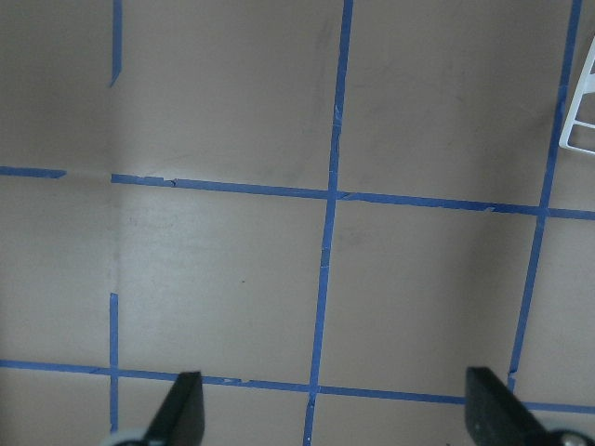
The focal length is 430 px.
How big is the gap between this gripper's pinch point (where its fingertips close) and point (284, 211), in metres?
0.340

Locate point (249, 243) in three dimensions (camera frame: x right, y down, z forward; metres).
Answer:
(-0.057, 0.024, 0.498)

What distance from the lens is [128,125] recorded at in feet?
1.569

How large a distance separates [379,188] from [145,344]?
0.335 m

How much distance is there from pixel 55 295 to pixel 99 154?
17.9 centimetres

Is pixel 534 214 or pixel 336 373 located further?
pixel 336 373

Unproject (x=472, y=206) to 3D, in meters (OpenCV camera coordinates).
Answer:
(0.194, -0.018, 0.485)

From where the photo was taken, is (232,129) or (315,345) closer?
(232,129)

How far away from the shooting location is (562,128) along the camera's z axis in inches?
18.44

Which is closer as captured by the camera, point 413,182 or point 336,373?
point 413,182

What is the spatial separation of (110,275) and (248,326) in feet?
0.569

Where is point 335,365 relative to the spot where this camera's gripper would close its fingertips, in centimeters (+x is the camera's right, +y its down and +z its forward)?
(3.1, 11.4, 36.1)

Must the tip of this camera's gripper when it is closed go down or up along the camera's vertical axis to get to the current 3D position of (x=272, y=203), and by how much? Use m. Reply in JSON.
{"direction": "up", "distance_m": 0.079}

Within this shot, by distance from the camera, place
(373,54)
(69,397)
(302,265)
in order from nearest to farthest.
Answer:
(373,54) → (302,265) → (69,397)

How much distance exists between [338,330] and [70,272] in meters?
0.324

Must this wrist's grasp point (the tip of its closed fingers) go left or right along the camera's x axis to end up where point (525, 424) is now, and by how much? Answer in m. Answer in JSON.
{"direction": "right", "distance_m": 0.046}

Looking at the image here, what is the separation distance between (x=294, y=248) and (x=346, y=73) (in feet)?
0.658

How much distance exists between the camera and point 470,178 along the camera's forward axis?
480 mm

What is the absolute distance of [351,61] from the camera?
1.516 feet

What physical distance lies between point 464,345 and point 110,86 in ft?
1.641

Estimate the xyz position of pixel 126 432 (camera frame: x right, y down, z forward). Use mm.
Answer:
(-217, 264, 543)

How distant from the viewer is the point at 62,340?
20.61 inches

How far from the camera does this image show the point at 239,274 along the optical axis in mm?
505

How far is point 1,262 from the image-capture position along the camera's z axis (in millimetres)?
508

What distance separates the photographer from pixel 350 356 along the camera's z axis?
519mm

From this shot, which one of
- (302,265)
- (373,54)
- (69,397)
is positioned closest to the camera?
(373,54)

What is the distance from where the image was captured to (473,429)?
0.139 m
